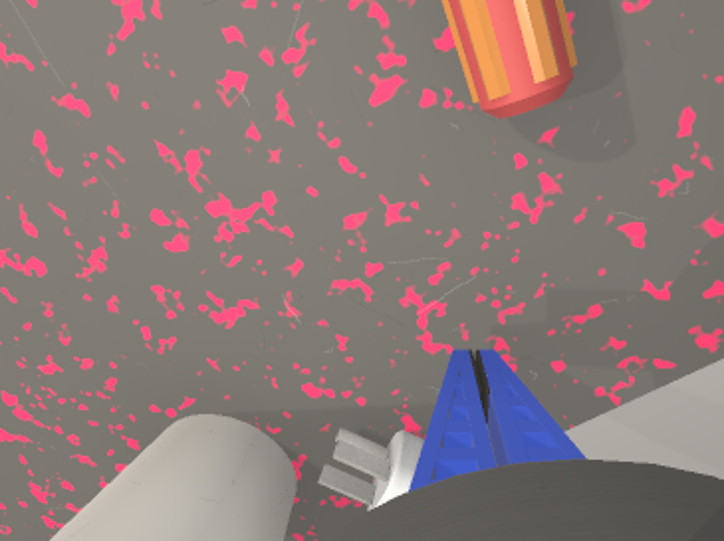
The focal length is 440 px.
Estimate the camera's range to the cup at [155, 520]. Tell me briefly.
About 129 millimetres.
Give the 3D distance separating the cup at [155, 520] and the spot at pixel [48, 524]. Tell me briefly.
Looks like 139 millimetres.
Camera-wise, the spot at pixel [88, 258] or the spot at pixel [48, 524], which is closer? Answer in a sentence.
That would be the spot at pixel [88, 258].
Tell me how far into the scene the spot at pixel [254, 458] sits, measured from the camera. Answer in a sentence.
The depth is 159 millimetres.
